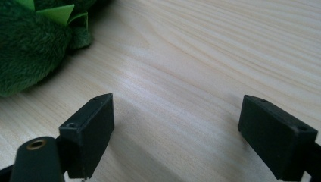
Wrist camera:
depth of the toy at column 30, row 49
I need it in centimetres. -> Looks like 10.1 centimetres.
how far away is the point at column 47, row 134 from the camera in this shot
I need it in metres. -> The point at column 47, row 134 sits about 0.101 metres away.
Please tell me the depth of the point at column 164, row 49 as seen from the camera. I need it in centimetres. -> Approximately 13.5 centimetres.
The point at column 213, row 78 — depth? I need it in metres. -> Roughly 0.121 metres from the viewpoint.
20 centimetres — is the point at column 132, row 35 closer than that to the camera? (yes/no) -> Yes
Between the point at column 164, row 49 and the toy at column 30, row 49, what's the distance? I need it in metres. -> The distance is about 0.091 metres.
